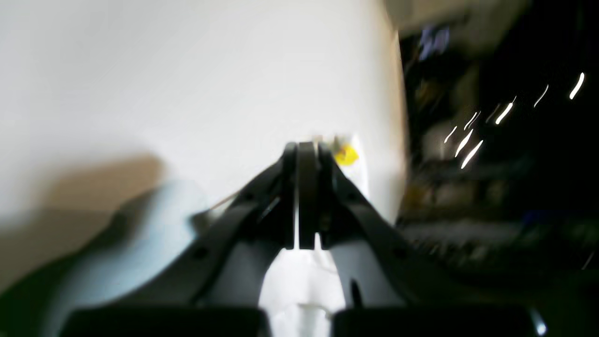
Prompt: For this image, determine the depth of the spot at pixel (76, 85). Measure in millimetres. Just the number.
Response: 94

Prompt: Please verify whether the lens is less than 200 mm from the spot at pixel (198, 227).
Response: yes

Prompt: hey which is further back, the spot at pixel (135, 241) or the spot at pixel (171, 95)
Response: spot at pixel (171, 95)

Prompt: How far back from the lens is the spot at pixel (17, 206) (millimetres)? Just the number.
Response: 76

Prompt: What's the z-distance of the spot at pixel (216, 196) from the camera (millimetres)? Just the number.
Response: 144

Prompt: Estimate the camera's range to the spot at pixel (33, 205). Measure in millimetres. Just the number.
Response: 79

